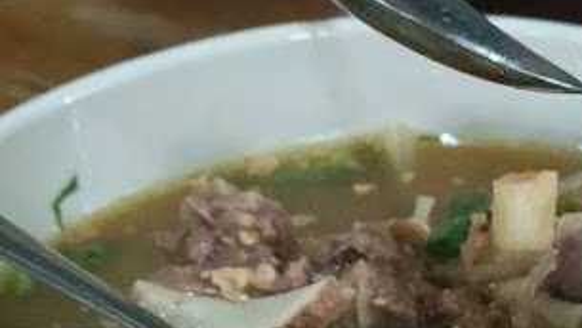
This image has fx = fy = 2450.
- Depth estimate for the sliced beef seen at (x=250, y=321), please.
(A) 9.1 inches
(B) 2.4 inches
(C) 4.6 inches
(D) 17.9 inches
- (D)
